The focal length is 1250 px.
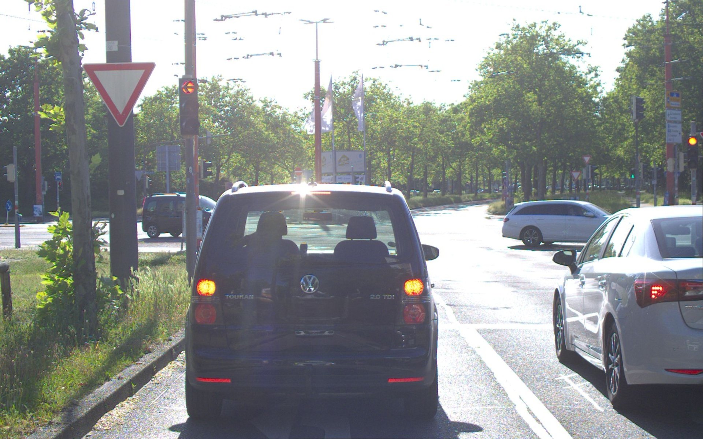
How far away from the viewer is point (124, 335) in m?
12.3

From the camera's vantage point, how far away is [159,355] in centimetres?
1127

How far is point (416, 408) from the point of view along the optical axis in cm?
830

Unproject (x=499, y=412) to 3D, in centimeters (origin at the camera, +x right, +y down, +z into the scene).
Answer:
(109, 142, 908)

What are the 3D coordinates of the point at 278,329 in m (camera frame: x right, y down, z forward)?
(-0.45, 0.72, 7.96)

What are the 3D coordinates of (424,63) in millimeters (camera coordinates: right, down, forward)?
(2220, -4416, 36735)

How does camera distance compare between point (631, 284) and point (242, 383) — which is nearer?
point (242, 383)

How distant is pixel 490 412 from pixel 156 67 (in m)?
7.07

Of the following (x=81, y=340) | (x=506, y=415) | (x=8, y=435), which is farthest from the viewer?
(x=81, y=340)

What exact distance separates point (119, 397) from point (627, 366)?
3671 millimetres

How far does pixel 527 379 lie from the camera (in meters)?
10.6

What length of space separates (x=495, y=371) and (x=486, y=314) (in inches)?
213

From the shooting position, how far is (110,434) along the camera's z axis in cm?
815

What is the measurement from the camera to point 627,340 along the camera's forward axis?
876 centimetres

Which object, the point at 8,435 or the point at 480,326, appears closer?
the point at 8,435

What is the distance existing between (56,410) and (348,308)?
6.58 feet

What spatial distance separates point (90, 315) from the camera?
12.4 metres

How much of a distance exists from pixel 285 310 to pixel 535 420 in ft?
6.36

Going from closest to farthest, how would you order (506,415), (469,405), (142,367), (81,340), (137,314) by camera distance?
(506,415) → (469,405) → (142,367) → (81,340) → (137,314)

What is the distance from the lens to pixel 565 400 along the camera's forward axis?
9.54 m

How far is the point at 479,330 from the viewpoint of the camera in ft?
48.0

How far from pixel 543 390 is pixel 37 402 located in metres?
4.02

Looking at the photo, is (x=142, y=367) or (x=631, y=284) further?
(x=142, y=367)
